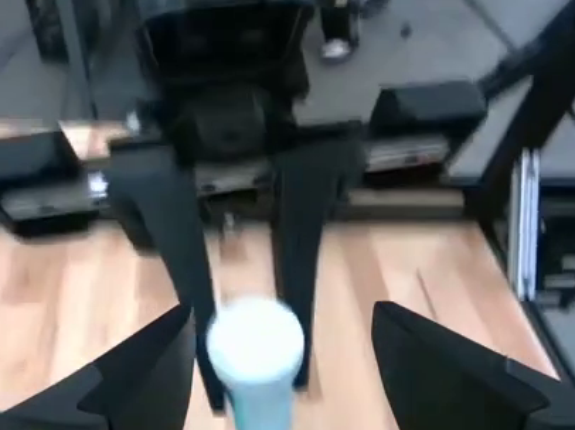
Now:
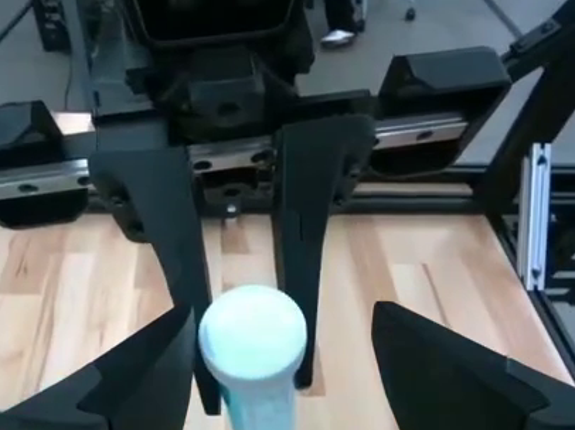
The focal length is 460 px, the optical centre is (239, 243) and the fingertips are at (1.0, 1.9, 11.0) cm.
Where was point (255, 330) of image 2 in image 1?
[256, 336]
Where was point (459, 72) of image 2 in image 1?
[441, 104]
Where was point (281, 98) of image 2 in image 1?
[280, 125]
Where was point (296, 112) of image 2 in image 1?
[294, 137]
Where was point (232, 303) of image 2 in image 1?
[236, 312]
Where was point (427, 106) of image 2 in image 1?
[413, 132]
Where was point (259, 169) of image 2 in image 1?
[260, 189]
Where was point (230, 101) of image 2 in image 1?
[233, 131]
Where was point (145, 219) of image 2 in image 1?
[155, 237]
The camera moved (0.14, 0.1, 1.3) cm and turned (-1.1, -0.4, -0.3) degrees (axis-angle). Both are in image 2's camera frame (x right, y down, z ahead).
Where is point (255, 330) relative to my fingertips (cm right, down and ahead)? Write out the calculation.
Match in image 1: (256, 336)
Lens distortion: small
Corrected for the turn = (256, 336) rotated by (1.1, 0.4, 0.3) degrees = (259, 327)
Disparity in x = 259 - 255 = 4 px, too small to triangulate
Estimated depth ≈ 10.9 cm
Right of the camera = (x - centre x) * depth / focal length = (255 - 239) * 10.9 / 460 = 0.4 cm
Down from the camera = (y - centre y) * depth / focal length = (330 - 243) * 10.9 / 460 = 2.1 cm
Offset = (right, down, depth) - fingertips = (0.4, 2.1, 10.9) - (1.0, 1.9, 11.0) = (-0.6, 0.2, -0.1) cm
Between the fingers? yes
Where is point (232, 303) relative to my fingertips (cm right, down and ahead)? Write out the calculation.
Match in image 1: (236, 312)
Lens distortion: small
Corrected for the turn = (236, 312) rotated by (1.1, 0.4, 0.3) degrees = (239, 303)
Disparity in x = 239 - 232 = 7 px, too small to triangulate
Estimated depth ≈ 11.4 cm
Right of the camera = (x - centre x) * depth / focal length = (232 - 239) * 11.4 / 460 = -0.2 cm
Down from the camera = (y - centre y) * depth / focal length = (303 - 243) * 11.4 / 460 = 1.5 cm
Offset = (right, down, depth) - fingertips = (-0.2, 1.5, 11.4) - (1.0, 1.9, 11.0) = (-1.2, -0.4, 0.4) cm
Between the fingers? maybe
